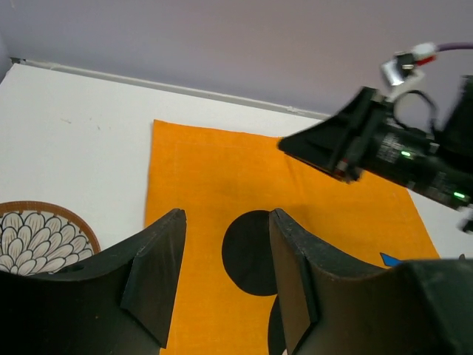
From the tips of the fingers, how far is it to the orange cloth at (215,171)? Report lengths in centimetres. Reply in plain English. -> The orange cloth at (215,171) sits 39.4 centimetres from the gripper's fingertips.
